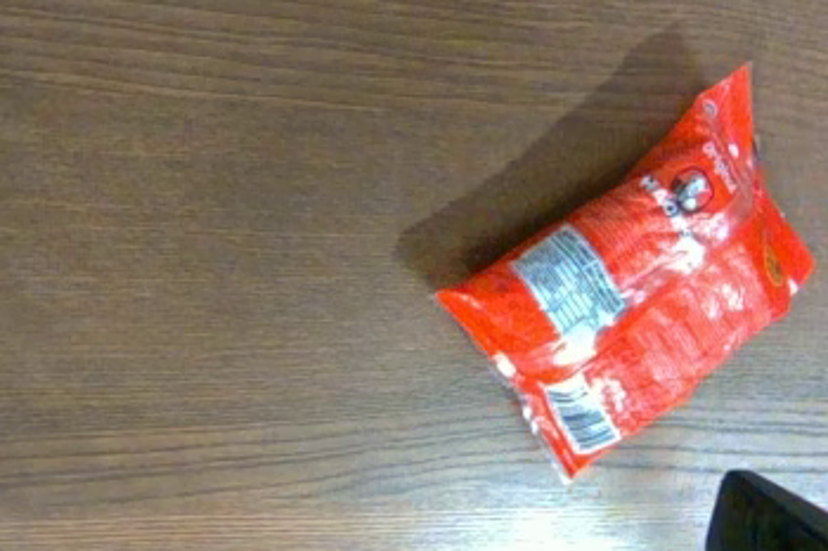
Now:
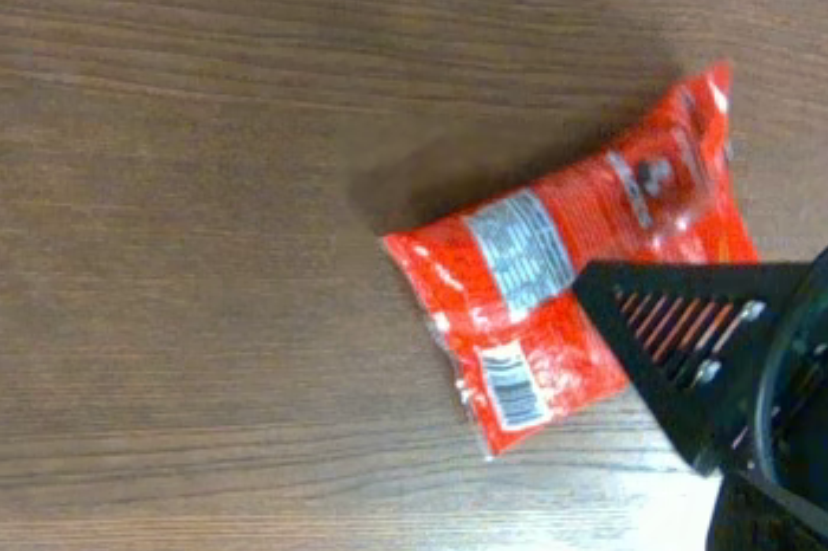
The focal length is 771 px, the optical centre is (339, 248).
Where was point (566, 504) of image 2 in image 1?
[564, 502]
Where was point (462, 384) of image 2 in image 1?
moved
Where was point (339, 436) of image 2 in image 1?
[335, 434]
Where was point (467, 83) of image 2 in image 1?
[461, 81]
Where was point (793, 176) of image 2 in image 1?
[789, 172]
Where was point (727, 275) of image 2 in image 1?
moved
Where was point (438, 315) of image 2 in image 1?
moved
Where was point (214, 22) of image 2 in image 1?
[207, 20]
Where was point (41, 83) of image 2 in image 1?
[34, 83]
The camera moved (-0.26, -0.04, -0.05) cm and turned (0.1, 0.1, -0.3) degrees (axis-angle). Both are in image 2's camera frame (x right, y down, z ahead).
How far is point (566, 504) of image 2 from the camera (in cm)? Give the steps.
In image 1: (564, 502)
Lens distortion: small
With the camera's turn undone = (564, 502) rotated by (-0.1, -0.1, 0.3) degrees = (561, 505)
Disparity in x = 561 - 566 = -5 px, too small to triangulate
Estimated depth ≈ 36.3 cm
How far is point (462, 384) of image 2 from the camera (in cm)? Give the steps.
In image 1: it moved, so can't triangulate
Estimated depth ≈ 33.1 cm
